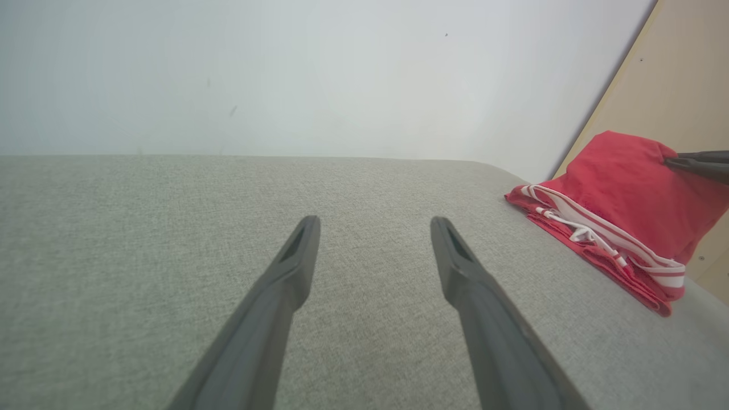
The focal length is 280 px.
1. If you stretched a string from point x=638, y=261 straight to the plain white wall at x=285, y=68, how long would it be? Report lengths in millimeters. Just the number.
497
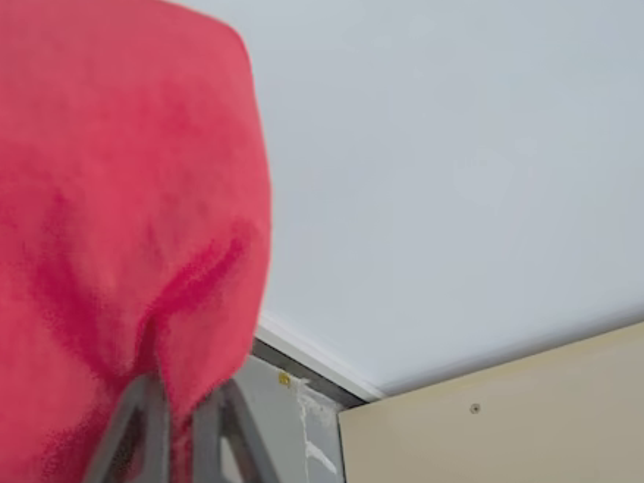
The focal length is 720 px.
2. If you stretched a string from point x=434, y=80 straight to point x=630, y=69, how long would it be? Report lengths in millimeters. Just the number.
145
